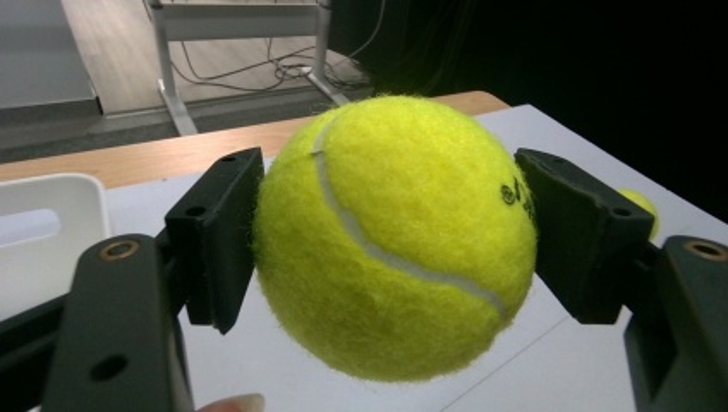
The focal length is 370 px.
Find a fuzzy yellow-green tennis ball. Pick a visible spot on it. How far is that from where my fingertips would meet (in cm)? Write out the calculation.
Where the fingertips would meet: pixel (380, 189), depth ≈ 10.8 cm
Fuzzy yellow-green tennis ball: pixel (395, 236), depth ≈ 5.9 cm
Ahead = object depth - fingertip depth = 5.9 - 10.8 = -4.9 cm
Right of the fingertips ≈ 0.0 cm
Down from the fingertips ≈ 0.9 cm
Straight-line distance = √(ahead² + right² + down²) = √((-4.9)² + 0.0² + 0.9²) = 5.0 cm
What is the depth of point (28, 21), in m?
1.29
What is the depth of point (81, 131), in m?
1.46
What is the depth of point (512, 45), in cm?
136.0
